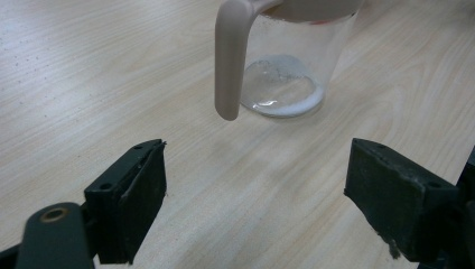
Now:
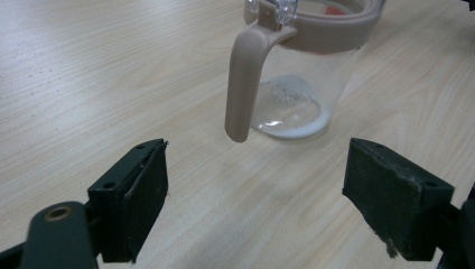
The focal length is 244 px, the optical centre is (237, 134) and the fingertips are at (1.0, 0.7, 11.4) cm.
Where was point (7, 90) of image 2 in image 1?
out of view
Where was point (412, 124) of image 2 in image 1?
[408, 99]
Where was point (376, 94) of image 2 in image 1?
[372, 70]
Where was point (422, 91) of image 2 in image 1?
[419, 65]
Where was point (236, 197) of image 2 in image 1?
[230, 176]
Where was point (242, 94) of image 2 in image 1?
[229, 68]
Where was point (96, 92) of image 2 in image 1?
[85, 78]
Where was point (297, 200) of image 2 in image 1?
[291, 176]
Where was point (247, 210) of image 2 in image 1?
[240, 188]
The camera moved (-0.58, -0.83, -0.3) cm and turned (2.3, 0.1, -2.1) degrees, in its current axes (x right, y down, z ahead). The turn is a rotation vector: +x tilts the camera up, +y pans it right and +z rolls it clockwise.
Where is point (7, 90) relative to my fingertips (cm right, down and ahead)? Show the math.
In image 1: out of view, so can't triangulate
Depth by eye ≈ 22.0 cm
Right of the camera ≈ -21.0 cm
Down from the camera ≈ -4.1 cm
From the fingertips = (right, down, depth) − fingertips = (-21.0, -4.1, 22.0) − (1.0, 0.7, 11.4) = (-22.0, -4.8, 10.6) cm
Between the fingers? no
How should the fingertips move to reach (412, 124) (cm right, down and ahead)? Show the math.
In image 1: (408, 99)
Lens distortion: small
With the camera's turn undone = (408, 99) rotated by (-2.3, -0.1, 2.1) degrees = (408, 115)
Disparity in y = 115 − 124 = -9 px, too small to triangulate
Depth by eye ≈ 21.1 cm
Right of the camera ≈ 15.3 cm
Down from the camera ≈ -0.9 cm
From the fingertips = (right, down, depth) − fingertips = (15.3, -0.9, 21.1) − (1.0, 0.7, 11.4) = (14.3, -1.6, 9.7) cm
Between the fingers? no
